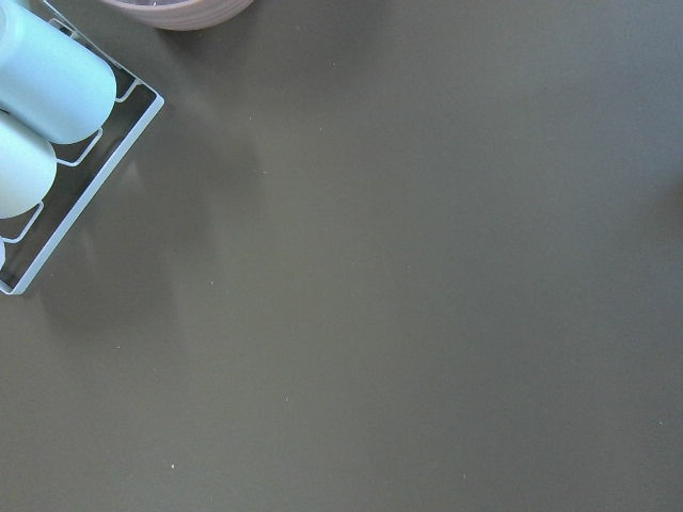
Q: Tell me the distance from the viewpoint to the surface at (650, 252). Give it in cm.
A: 43.2 cm
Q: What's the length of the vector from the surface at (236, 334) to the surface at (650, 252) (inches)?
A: 14.6 in
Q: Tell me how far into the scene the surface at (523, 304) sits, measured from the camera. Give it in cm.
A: 43.5 cm
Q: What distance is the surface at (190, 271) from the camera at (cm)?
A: 45.3 cm
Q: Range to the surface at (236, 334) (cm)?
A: 44.7 cm
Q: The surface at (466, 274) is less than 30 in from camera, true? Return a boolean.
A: true
